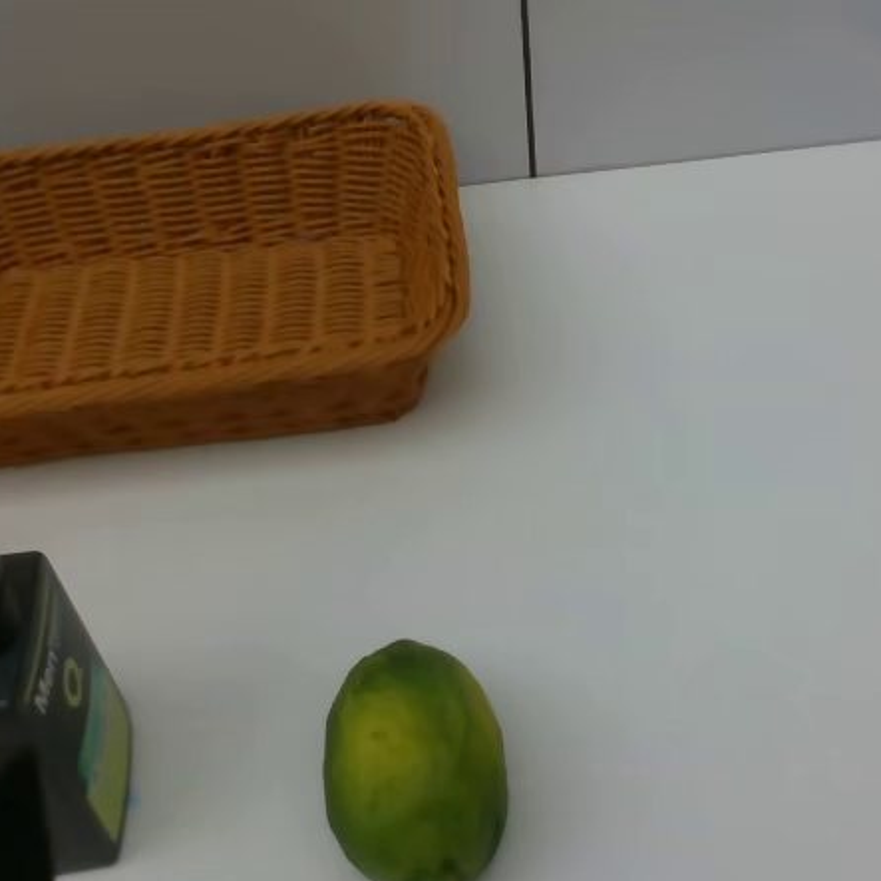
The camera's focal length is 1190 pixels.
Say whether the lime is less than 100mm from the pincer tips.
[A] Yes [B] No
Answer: B
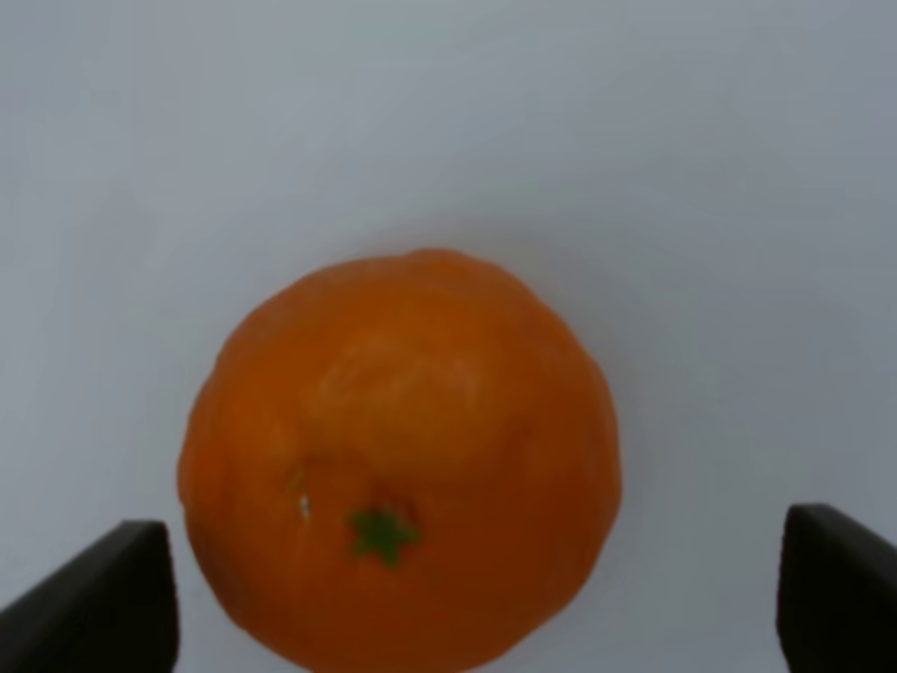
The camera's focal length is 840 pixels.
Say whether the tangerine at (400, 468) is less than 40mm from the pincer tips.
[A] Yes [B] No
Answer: A
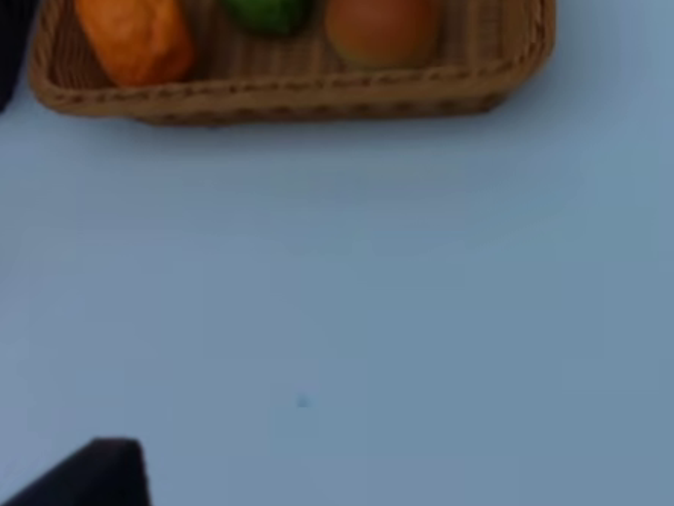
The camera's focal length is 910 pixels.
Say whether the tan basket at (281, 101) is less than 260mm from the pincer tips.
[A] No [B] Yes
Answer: A
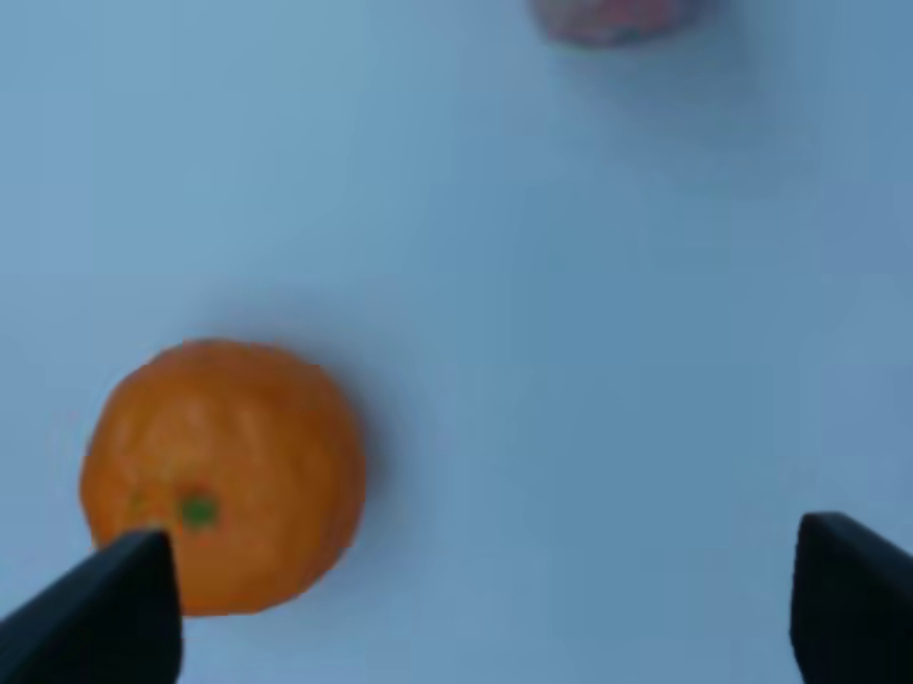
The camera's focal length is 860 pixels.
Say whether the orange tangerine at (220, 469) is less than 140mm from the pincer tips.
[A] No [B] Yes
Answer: B
